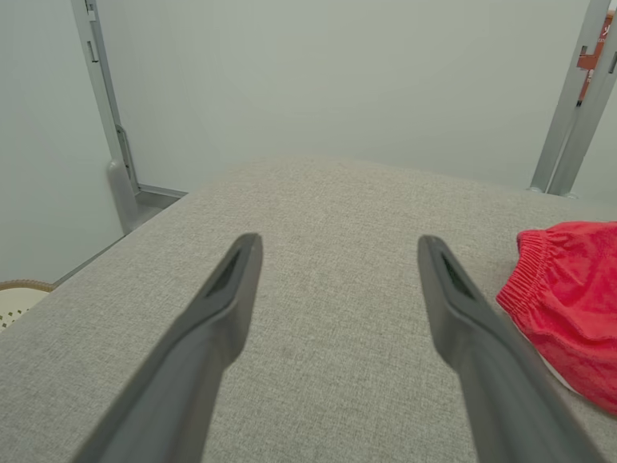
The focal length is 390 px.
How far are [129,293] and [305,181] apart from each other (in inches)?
9.18

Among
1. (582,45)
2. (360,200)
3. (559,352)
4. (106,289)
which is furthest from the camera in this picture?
(582,45)

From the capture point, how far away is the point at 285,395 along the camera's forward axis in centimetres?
23.4

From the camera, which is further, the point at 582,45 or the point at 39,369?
the point at 582,45

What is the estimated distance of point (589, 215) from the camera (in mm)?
404

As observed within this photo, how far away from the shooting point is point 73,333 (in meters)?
0.279

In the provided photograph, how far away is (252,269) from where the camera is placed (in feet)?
0.315

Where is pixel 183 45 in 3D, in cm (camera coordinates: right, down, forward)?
(-27.5, -41.0, 86.1)

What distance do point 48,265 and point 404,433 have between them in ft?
2.350

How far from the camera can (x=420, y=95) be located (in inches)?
29.53

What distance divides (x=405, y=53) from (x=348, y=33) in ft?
0.380

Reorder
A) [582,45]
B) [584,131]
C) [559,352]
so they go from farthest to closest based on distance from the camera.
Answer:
[584,131] > [582,45] > [559,352]

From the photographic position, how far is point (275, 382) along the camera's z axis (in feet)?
0.791

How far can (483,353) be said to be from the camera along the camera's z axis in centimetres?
7.1

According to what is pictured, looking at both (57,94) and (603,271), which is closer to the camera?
(603,271)

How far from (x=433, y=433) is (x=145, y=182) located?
1.064m

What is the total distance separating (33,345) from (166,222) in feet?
0.531

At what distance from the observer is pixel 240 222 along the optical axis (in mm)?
387

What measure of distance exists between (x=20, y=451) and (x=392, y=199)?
0.359 meters

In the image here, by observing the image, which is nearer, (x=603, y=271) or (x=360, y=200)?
(x=603, y=271)

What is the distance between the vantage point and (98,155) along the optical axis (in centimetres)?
75.6

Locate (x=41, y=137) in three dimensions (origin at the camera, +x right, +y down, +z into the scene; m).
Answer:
(-0.435, -0.155, 0.645)

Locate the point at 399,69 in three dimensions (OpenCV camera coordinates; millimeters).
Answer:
(175, -313, 740)
